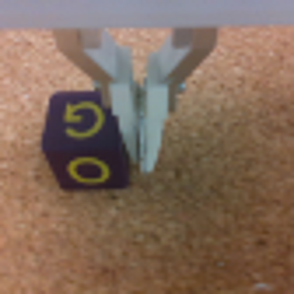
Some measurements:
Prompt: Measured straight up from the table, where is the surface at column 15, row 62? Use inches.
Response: 0.0

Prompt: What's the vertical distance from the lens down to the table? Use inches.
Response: 6.5

